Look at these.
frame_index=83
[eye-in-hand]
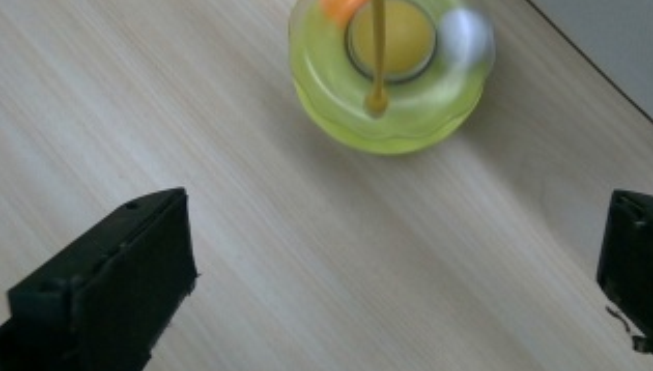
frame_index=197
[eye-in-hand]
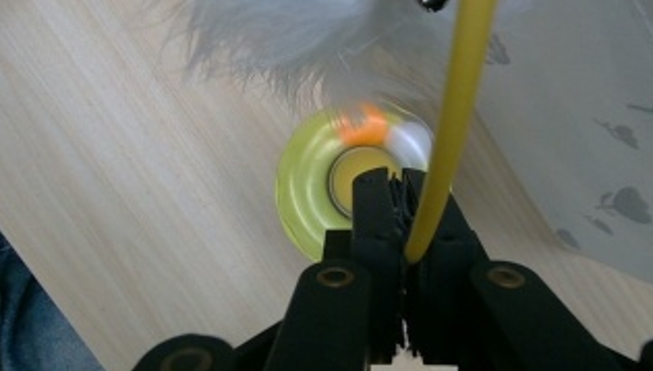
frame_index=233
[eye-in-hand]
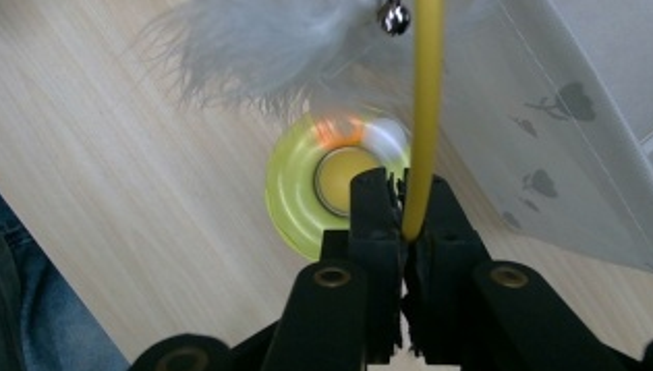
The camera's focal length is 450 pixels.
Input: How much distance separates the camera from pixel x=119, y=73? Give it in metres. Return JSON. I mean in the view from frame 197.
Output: {"result_m": 0.310}
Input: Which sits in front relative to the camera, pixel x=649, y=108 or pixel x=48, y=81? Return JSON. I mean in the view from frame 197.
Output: {"result": "pixel x=649, y=108"}
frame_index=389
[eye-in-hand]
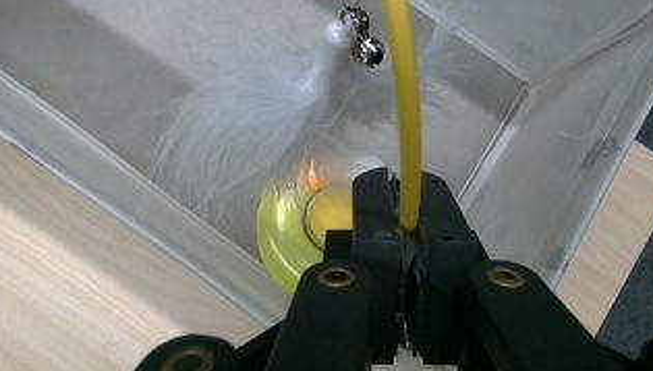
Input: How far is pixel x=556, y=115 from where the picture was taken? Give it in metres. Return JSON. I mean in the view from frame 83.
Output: {"result_m": 0.224}
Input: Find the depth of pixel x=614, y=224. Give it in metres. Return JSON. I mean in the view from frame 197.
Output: {"result_m": 0.224}
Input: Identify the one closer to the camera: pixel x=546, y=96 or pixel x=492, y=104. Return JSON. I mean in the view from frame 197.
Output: {"result": "pixel x=546, y=96"}
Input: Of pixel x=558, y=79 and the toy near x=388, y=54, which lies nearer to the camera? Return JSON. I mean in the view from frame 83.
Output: {"result": "toy near x=388, y=54"}
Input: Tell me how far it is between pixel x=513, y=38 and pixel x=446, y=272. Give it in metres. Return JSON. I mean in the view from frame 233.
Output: {"result_m": 0.155}
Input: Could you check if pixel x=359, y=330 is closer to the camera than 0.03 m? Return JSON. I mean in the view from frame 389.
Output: {"result": false}
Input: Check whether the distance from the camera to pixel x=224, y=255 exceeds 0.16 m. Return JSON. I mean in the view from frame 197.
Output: {"result": true}
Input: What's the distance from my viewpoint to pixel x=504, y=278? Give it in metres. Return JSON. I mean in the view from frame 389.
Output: {"result_m": 0.073}
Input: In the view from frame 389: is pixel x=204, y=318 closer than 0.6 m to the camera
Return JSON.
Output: {"result": true}
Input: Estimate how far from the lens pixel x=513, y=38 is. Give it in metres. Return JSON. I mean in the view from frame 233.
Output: {"result_m": 0.195}
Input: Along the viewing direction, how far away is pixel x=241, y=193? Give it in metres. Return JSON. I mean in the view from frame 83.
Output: {"result_m": 0.236}
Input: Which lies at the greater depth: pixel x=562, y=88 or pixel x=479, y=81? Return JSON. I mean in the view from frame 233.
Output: {"result": "pixel x=479, y=81"}
